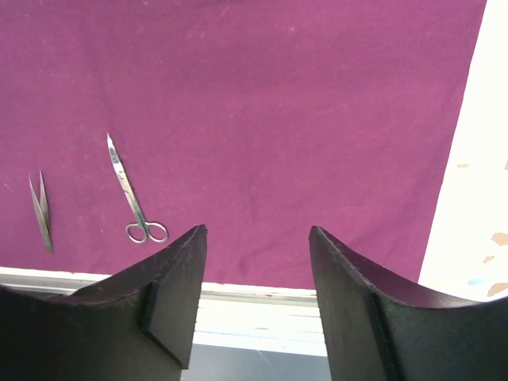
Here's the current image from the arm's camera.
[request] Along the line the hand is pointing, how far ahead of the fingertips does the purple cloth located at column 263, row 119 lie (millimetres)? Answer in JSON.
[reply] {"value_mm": 150}
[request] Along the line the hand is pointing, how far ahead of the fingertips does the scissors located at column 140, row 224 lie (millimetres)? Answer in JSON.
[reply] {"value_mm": 123}
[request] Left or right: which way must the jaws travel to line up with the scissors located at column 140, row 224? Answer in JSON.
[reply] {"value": "left"}
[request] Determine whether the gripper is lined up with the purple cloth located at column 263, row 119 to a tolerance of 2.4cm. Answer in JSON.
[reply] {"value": false}
